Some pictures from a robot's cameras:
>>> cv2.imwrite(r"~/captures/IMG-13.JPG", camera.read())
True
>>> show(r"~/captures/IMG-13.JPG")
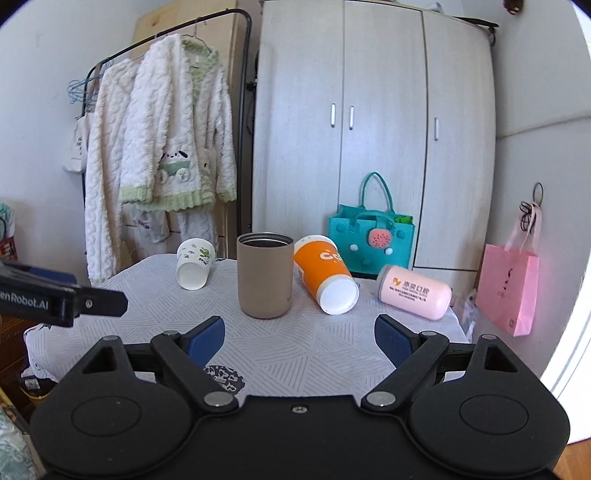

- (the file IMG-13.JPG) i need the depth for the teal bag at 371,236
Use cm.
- About 86.9 cm.
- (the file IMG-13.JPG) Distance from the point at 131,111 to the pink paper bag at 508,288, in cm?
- About 131.2 cm.
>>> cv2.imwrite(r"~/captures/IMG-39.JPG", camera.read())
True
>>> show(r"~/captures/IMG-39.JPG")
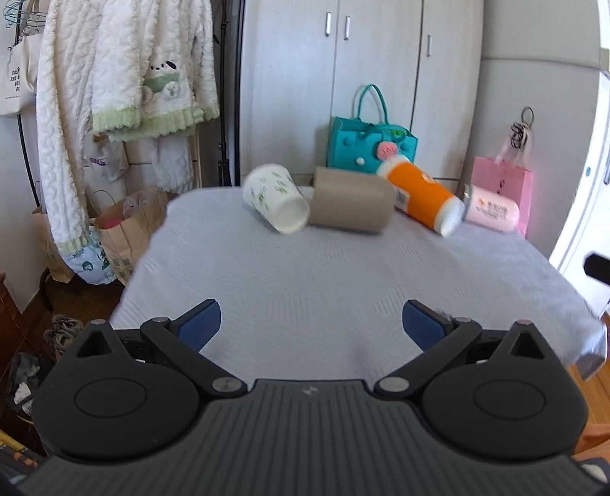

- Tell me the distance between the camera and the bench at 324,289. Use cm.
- About 26.8 cm.
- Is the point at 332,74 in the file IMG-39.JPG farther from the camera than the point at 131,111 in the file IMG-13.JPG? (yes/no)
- Yes.
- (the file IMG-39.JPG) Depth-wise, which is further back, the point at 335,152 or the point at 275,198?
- The point at 335,152.
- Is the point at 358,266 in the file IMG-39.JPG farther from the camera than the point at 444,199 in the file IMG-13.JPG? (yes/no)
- No.
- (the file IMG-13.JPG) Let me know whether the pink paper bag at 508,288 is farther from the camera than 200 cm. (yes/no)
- No.
